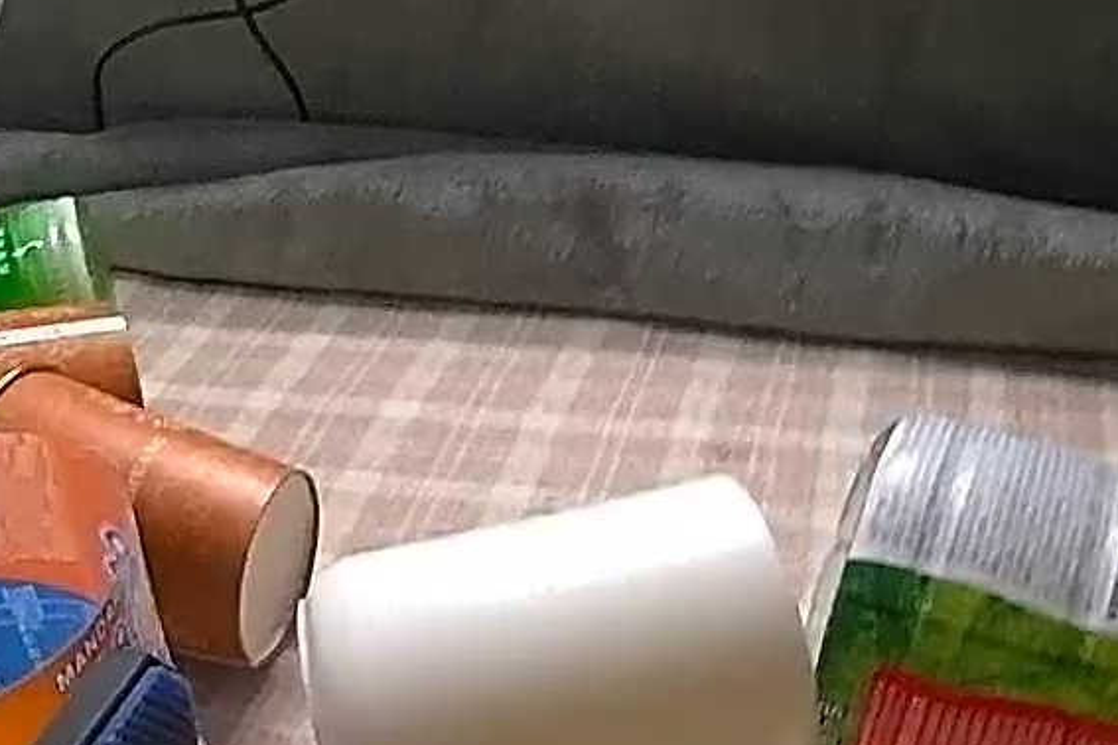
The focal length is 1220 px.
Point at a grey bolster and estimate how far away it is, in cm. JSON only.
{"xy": [669, 247], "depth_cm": 42.1}
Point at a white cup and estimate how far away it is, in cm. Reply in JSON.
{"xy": [551, 671], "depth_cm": 21.7}
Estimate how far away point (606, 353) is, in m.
0.42
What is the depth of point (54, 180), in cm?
45.7
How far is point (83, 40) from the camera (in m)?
0.46
